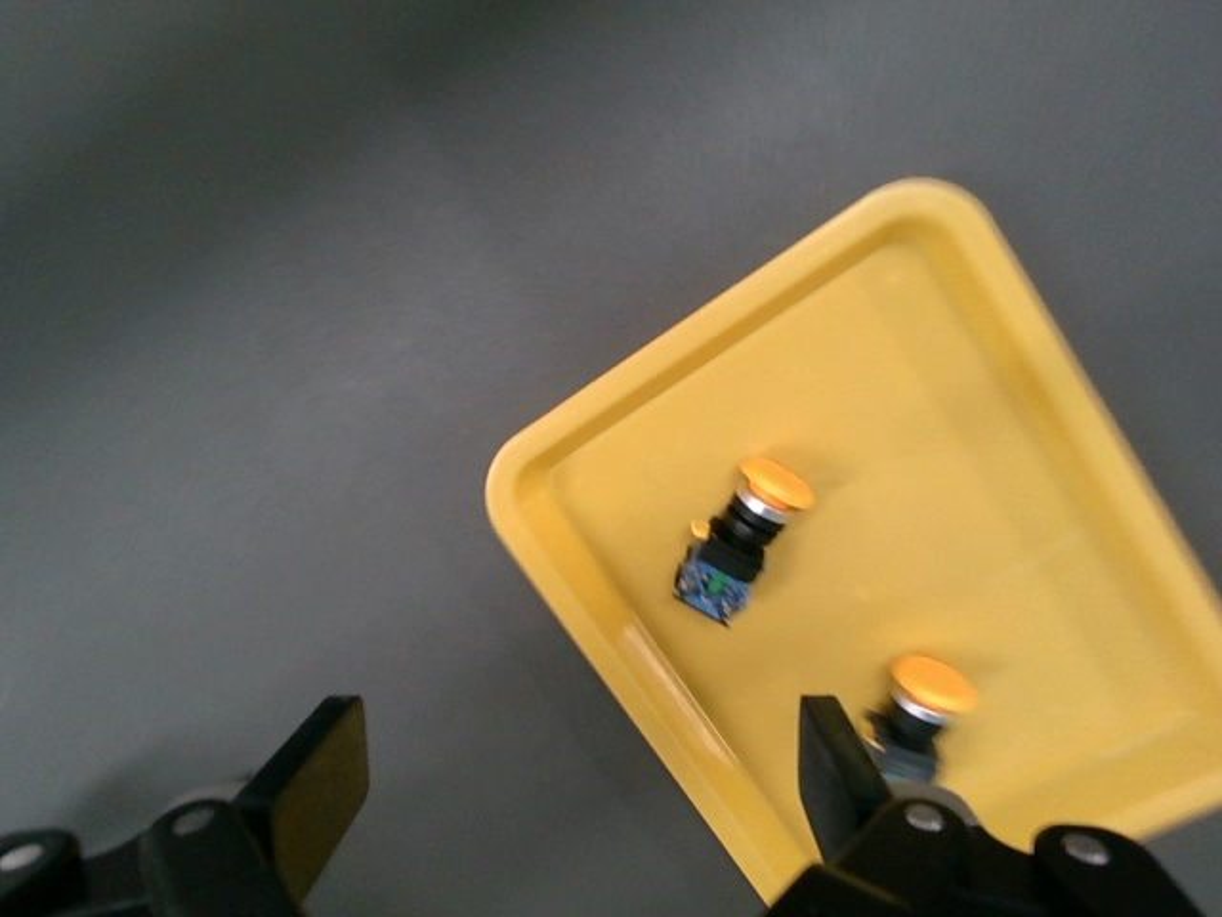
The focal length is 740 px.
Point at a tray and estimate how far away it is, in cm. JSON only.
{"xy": [573, 516], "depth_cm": 39.5}
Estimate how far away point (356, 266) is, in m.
0.385
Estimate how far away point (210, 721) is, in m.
0.465
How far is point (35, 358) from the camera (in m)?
0.425
